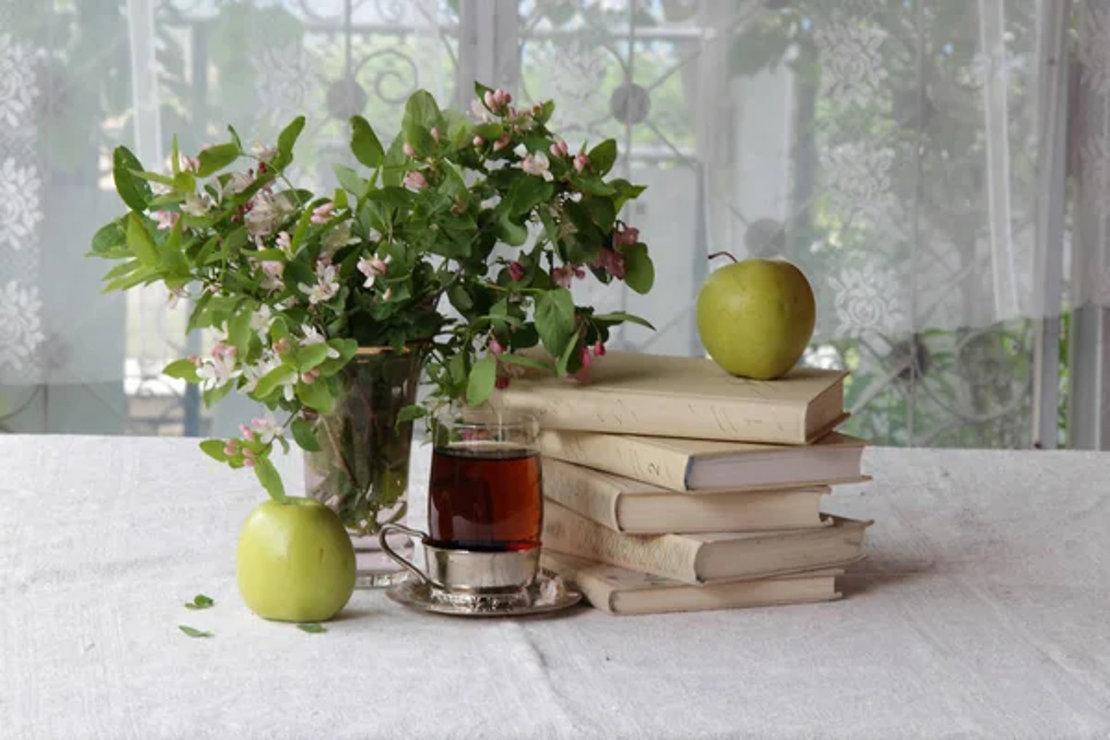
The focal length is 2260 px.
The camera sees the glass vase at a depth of 1.39 metres.
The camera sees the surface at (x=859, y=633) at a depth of 1.35 metres.
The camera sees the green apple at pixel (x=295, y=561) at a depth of 1.32 metres.
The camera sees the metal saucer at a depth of 1.37 metres.
